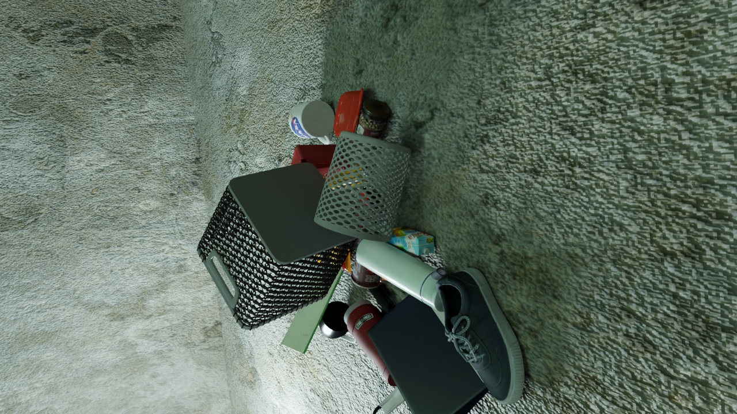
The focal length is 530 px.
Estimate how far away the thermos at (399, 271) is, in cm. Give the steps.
Edges: (356, 252), (442, 304)
Real size parallel to the image plane ≈ 19.3 cm
Size in pixels = √((442 - 356)² + (304 - 252)²) = 100 px
Distance from the camera = focal length · real size / size in pixels = 530 · 19.3 / 100 = 102.3 cm
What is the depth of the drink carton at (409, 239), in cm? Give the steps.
Edges: (391, 235), (434, 248)
Real size parallel to the image plane ≈ 8.9 cm
Size in pixels = √((434 - 391)² + (248 - 235)²) = 45 px
Distance from the camera = focal length · real size / size in pixels = 530 · 8.9 / 45 = 104.8 cm
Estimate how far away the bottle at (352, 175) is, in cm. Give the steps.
Edges: (326, 179), (373, 178)
Real size parallel to the image plane ≈ 10.8 cm
Size in pixels = √((373 - 326)² + (179 - 178)²) = 47 px
Distance from the camera = focal length · real size / size in pixels = 530 · 10.8 / 47 = 121.8 cm
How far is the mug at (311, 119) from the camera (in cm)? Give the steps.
Edges: (288, 120), (334, 120)
Real size parallel to the image plane ≈ 11.7 cm
Size in pixels = 334 - 288 = 46 px
Distance from the camera = focal length · real size / size in pixels = 530 · 11.7 / 46 = 134.8 cm
